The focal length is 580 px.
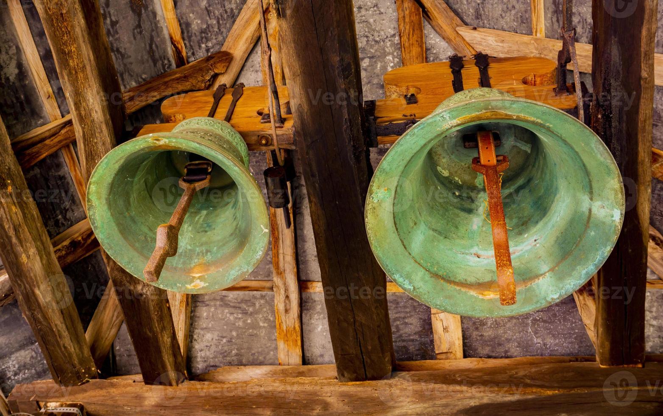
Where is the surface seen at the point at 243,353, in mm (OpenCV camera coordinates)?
(-576, 951, 3818)

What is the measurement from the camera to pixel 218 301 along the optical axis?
3.84 meters

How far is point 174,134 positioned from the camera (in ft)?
5.53

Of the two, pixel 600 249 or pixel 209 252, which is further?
pixel 209 252

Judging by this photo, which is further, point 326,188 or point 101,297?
point 101,297

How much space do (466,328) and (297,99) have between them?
2.09 m

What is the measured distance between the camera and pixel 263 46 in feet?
6.61

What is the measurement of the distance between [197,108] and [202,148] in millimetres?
994

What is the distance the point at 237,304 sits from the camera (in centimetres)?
382

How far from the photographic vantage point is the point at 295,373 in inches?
142

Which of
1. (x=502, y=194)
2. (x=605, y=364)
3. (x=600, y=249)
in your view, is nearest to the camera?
(x=600, y=249)

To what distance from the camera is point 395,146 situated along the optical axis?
1540 mm

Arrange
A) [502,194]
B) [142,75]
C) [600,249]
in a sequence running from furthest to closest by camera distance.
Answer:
[142,75], [502,194], [600,249]

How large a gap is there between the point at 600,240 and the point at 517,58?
1.05 m

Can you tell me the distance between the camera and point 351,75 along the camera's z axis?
2.08 m

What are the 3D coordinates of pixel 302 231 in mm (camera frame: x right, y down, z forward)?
(-182, 145, 3648)

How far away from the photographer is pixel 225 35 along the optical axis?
11.6 ft

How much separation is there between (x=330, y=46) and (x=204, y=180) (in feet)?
2.11

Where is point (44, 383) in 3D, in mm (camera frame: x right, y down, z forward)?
(-1512, 921, 3068)

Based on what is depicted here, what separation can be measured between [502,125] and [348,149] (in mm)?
561

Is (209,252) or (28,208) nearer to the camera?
(209,252)

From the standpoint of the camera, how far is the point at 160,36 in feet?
11.4

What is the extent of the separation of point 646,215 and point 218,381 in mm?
2413
